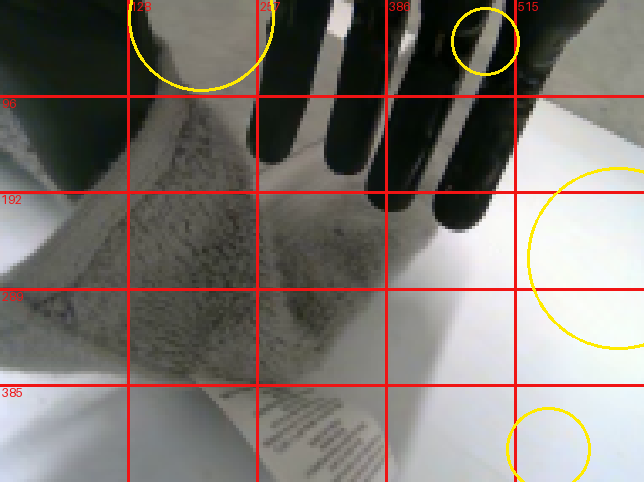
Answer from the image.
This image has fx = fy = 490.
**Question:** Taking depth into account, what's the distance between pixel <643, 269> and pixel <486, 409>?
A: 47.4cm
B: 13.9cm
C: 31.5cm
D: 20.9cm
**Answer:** D: 20.9cm

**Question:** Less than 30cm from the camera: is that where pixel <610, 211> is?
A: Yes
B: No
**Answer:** B: No

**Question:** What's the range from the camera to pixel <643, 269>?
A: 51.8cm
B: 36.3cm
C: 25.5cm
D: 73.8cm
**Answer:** B: 36.3cm

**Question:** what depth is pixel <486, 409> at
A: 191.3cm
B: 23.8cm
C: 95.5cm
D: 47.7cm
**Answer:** B: 23.8cm

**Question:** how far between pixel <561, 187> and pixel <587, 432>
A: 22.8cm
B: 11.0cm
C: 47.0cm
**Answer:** A: 22.8cm

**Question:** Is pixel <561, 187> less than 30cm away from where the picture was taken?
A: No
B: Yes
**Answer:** A: No

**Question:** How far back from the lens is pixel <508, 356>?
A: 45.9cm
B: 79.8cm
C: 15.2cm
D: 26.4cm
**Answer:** D: 26.4cm

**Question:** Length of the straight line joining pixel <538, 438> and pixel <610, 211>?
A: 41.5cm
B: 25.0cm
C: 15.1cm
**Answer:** B: 25.0cm

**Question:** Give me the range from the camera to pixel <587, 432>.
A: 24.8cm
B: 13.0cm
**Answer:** A: 24.8cm

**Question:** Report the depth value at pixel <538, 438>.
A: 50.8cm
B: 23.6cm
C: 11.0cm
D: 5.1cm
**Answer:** B: 23.6cm

